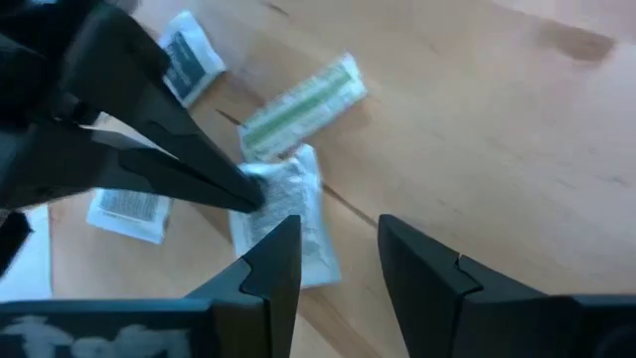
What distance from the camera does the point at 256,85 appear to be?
0.149m

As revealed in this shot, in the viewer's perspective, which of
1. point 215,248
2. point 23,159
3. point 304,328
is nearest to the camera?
point 23,159

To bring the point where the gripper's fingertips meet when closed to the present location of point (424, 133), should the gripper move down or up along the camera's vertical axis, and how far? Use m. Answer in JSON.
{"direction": "up", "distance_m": 0.034}

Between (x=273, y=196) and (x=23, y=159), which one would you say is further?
(x=273, y=196)

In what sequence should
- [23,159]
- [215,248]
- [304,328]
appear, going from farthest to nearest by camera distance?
[215,248] → [304,328] → [23,159]

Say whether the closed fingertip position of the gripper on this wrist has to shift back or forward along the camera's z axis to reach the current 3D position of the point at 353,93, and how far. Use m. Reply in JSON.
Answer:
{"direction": "forward", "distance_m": 0.018}

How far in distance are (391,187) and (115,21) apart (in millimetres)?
101

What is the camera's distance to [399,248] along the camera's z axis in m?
0.085

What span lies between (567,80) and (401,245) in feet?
0.238

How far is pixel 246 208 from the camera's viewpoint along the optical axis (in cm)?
12.9

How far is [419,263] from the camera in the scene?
74 millimetres

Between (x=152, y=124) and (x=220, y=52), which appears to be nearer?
(x=152, y=124)

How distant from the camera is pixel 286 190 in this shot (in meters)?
0.130

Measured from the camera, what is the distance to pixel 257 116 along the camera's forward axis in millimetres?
145

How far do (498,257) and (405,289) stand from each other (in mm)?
35

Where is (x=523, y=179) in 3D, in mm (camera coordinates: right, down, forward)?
(63, 1, 98)

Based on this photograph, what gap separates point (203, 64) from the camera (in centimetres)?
16.4

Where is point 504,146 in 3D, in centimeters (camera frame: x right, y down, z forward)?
(5.9, -1.0, 10.2)

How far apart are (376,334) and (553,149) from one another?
0.264 ft

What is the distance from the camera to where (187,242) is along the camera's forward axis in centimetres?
15.1

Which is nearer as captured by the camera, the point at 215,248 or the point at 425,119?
the point at 425,119

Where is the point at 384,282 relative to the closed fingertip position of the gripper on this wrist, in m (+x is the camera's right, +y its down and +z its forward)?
(0.012, 0.018, 0.001)

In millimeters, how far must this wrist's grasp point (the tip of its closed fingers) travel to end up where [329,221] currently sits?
15

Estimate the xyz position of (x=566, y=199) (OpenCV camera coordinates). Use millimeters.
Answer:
(72, 7, 93)

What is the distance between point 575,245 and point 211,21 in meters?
0.181

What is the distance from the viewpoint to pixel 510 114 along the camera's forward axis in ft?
0.336

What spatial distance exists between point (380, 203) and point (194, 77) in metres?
0.115
